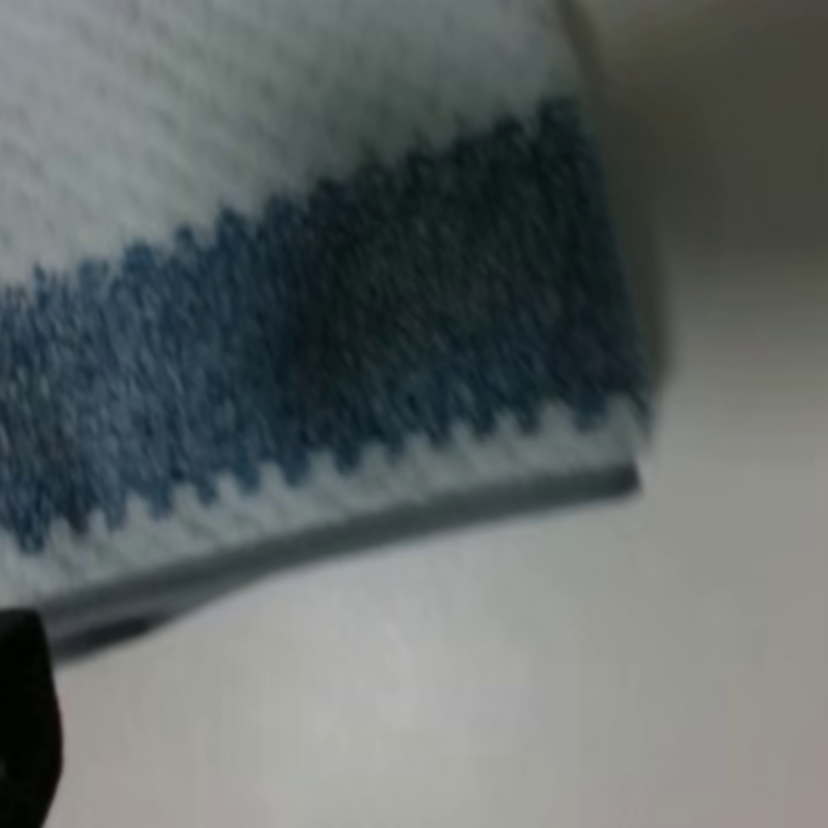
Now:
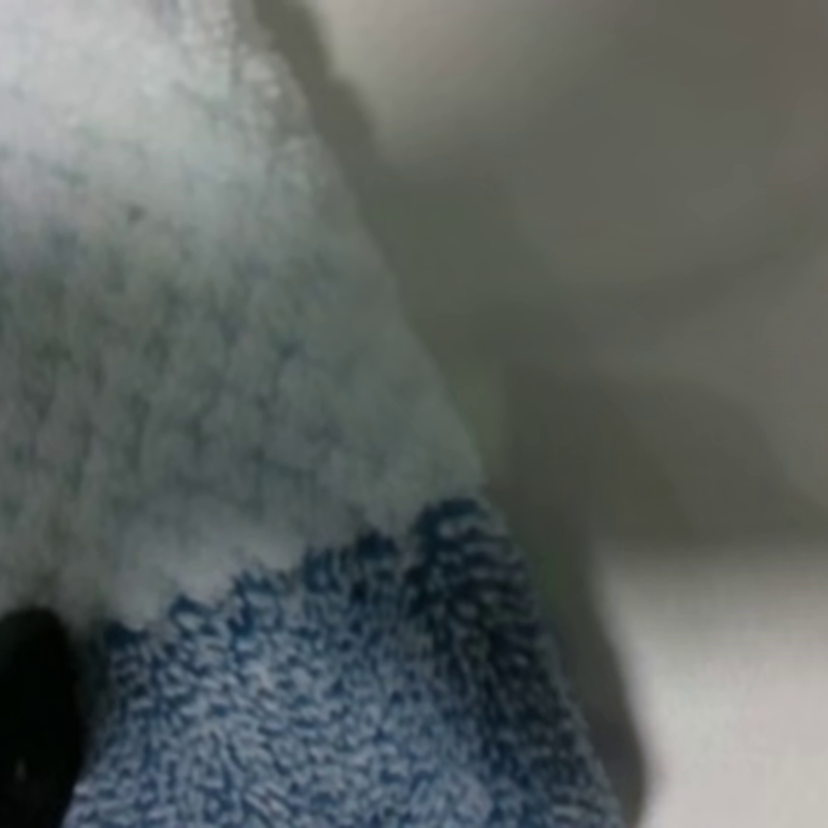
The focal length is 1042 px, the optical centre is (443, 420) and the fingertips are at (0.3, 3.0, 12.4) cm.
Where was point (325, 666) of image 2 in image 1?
[462, 224]
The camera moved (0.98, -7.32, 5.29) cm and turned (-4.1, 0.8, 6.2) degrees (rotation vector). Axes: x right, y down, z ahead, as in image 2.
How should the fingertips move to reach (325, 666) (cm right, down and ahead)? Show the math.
Match in image 1: (462, 224)
Lens distortion: small
With the camera's turn undone = (462, 224) rotated by (4.1, -0.8, -6.2) degrees = (422, 146)
Shift in y = 146 - 666 = -520 px
Pixels from centre = 146 - 420 = -274 px
Depth = (focal length * move down - pixels from centre * move ahead) / shift = (1042 * (-7.32) - (-274) * 5.29) / (-520) = (-7627.44 - (-1449.46)) / (-520) = -6177.98 / (-520) = 11.9 cm
Right of the camera = (x - centre x) * depth / focal length = (325 - 443) * 11.9 / 1042 = -1.3 cm
Down from the camera = (y - centre y) * depth / focal length = (666 - 420) * 11.9 / 1042 = 2.8 cm
From the fingertips = (right, down, depth) - fingertips = (-1.3, 2.8, 11.9) - (0.3, 3.0, 12.4) = (-1.6, -0.2, -0.5) cm
Would the fingertips close on that exact spot? yes
